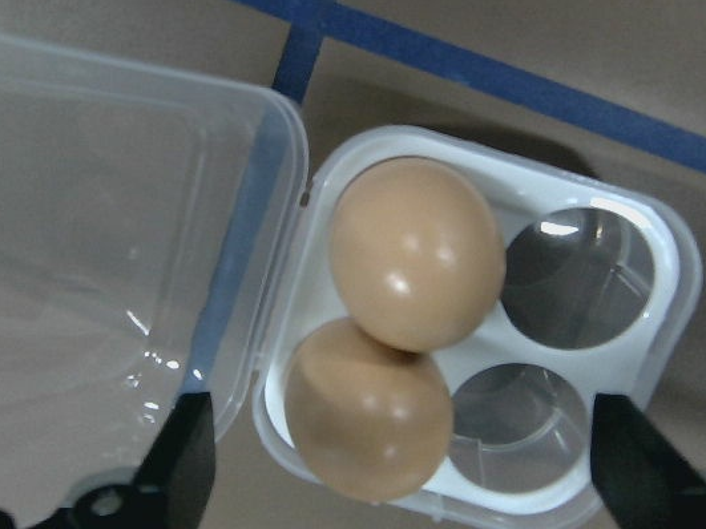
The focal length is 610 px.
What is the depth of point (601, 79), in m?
0.180
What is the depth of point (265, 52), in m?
0.181
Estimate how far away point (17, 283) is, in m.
0.198
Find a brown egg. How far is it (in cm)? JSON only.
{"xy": [367, 403], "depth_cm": 14.3}
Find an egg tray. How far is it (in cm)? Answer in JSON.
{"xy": [515, 468], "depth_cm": 18.3}
